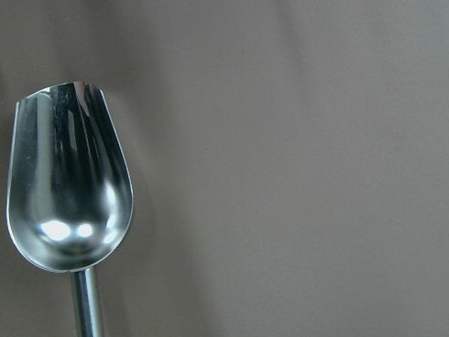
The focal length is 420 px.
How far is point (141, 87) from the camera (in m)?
0.363
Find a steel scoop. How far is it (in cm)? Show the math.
Pixel: (71, 191)
Edges: (6, 207), (131, 215)
Span in the image = √((131 − 6)² + (215 − 207)²) = 125 px
Physical span ≈ 9.7 cm
Depth = focal length × physical span ÷ span in the image = 420 × 9.7 ÷ 125 = 32.6 cm
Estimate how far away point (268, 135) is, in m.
0.365
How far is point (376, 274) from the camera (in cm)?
37.0
